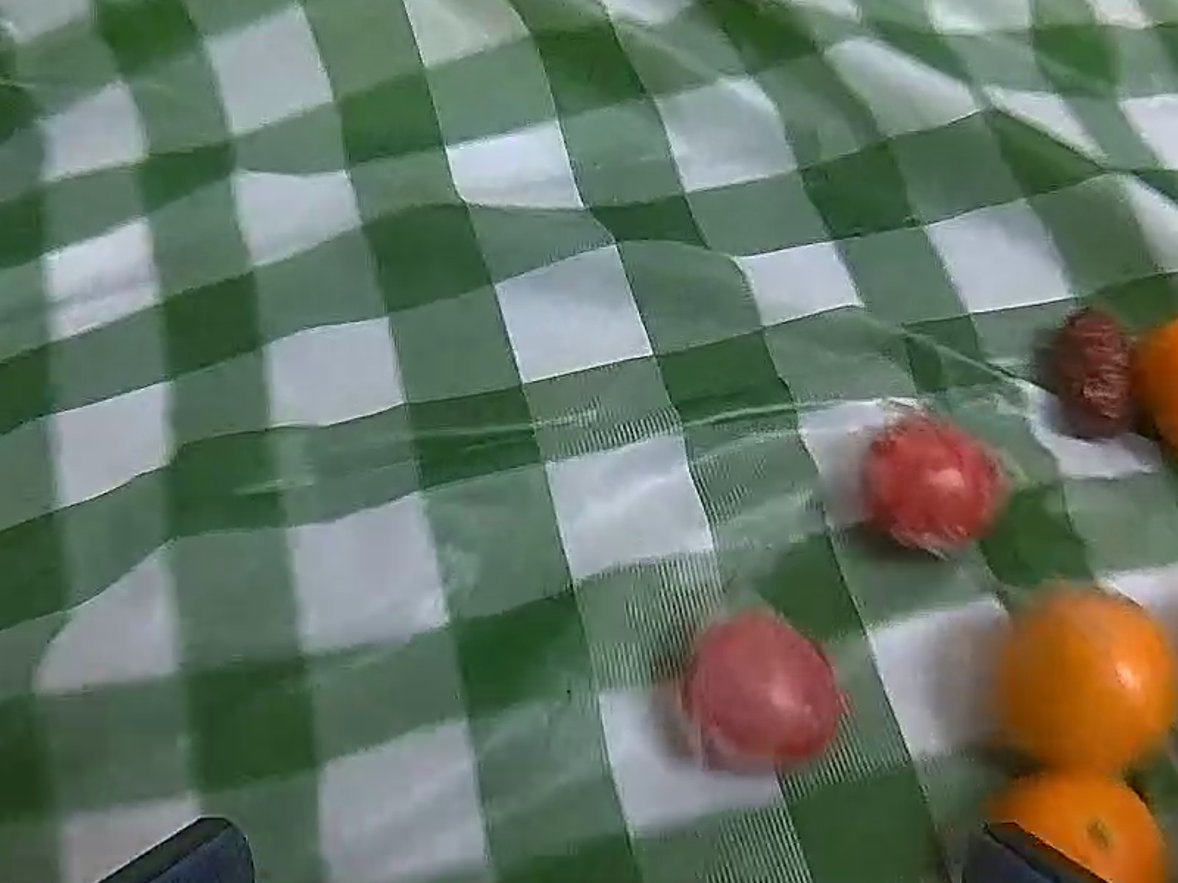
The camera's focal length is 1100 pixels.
A grasp on the red fruit at [759, 689] requires a jaw opening of about 3.1 cm.
Taking depth into account, the orange fruit at [1085, 696] and the red fruit at [759, 689] are 6.4 cm apart.
The photo places the orange fruit at [1085, 696] at a depth of 19.6 cm.
